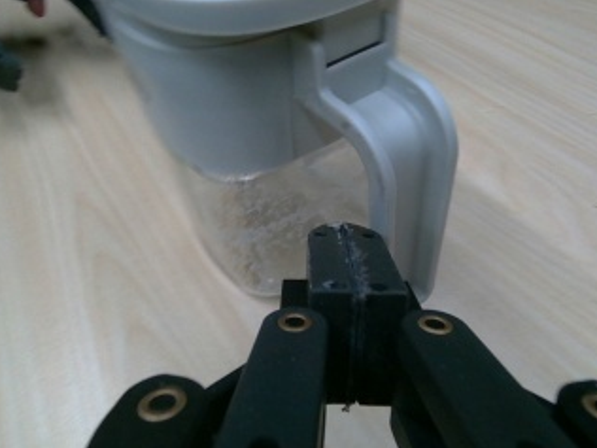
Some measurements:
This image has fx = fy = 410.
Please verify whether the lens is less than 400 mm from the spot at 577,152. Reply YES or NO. YES
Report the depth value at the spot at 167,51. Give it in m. 0.092 m
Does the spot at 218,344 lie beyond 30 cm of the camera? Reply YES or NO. NO
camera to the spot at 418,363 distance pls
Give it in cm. 6.2 cm
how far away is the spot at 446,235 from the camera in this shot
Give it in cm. 17.7 cm
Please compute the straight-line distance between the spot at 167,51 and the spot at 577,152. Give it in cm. 20.2 cm
